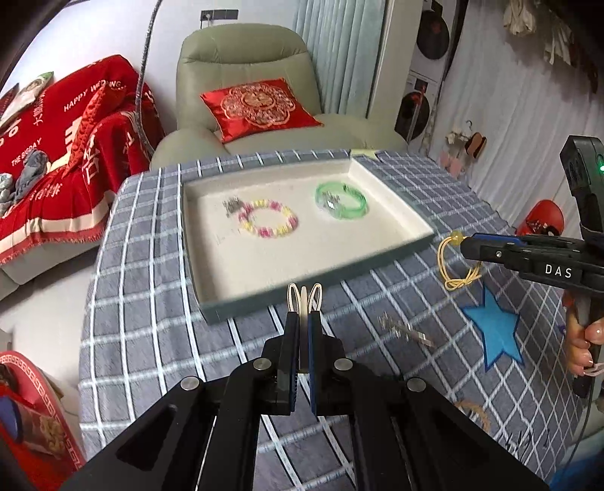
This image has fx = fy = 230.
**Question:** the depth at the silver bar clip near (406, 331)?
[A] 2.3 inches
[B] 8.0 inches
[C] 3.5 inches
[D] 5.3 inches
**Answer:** [B]

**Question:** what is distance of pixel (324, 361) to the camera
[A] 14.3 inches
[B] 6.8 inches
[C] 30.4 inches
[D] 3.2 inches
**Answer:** [D]

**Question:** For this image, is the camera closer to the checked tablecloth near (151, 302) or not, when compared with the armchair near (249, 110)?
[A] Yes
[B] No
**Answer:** [A]

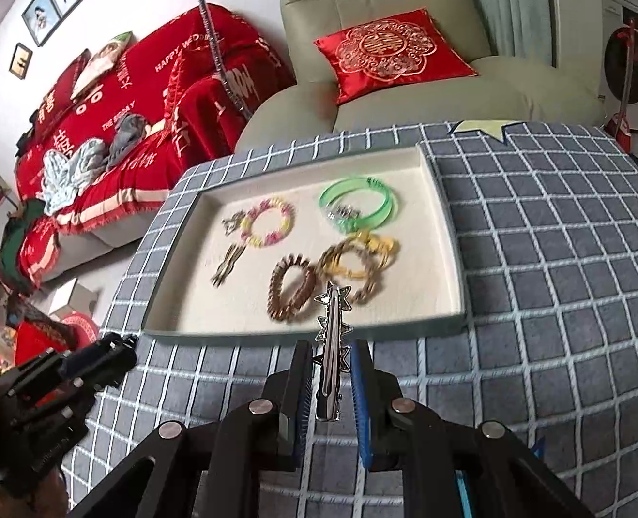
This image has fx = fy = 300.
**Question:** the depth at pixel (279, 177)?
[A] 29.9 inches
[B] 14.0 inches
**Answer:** [B]

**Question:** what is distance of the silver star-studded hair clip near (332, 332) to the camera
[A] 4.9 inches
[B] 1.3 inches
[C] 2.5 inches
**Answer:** [A]

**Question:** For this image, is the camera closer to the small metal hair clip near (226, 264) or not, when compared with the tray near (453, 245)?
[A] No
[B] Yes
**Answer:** [A]

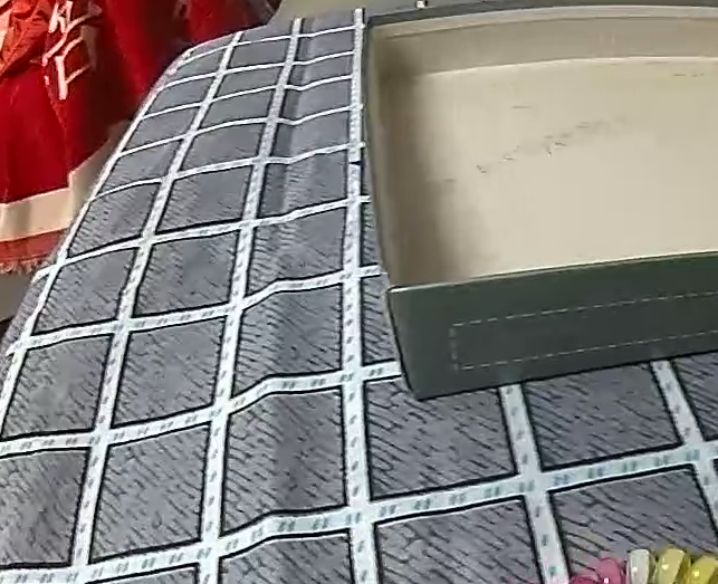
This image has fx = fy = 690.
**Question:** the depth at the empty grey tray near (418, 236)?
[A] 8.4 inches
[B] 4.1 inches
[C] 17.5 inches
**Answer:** [A]

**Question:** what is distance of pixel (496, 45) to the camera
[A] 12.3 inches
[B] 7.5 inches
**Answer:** [A]

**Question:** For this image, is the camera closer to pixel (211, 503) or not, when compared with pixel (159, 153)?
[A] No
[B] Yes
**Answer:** [B]

